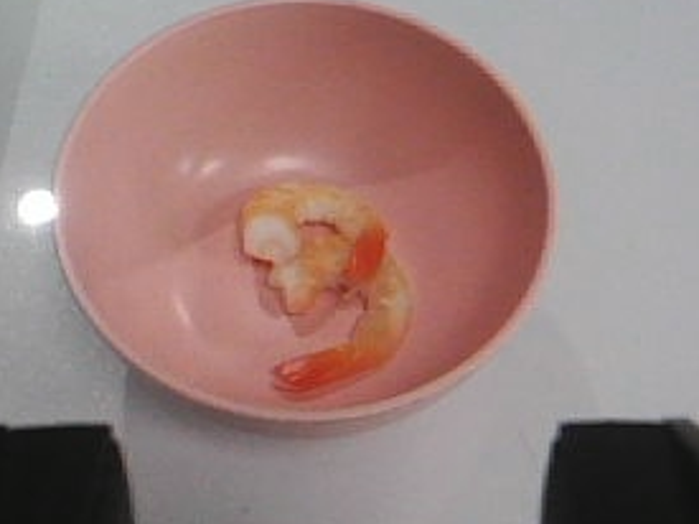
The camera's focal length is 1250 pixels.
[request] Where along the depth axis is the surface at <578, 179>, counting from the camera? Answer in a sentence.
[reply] The camera is separated from the surface at <578, 179> by 41.1 centimeters.
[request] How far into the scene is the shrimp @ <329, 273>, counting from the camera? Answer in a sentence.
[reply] Seen from the camera, the shrimp @ <329, 273> lies at a depth of 36.7 centimeters.
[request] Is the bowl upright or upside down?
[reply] Upright.
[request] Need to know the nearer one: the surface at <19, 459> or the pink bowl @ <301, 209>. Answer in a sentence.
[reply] Between the surface at <19, 459> and the pink bowl @ <301, 209>, the one that comes first in depth is the surface at <19, 459>.
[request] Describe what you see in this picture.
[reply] A pink bowl holding a couple of orange and white shrimp sits on a pale surface, with two dark gripper fingers at the bottom edge.
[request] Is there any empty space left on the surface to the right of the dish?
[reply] Yes, there is.
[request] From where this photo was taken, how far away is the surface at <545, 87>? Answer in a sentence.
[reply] The surface at <545, 87> appears at a camera distance of 42.9 centimeters.
